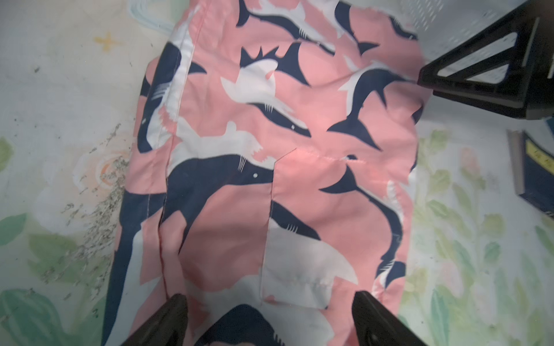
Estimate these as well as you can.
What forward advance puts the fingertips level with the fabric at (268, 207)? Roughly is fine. 7cm.
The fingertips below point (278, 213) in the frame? Yes.
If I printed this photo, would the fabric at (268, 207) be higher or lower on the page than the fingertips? Higher.
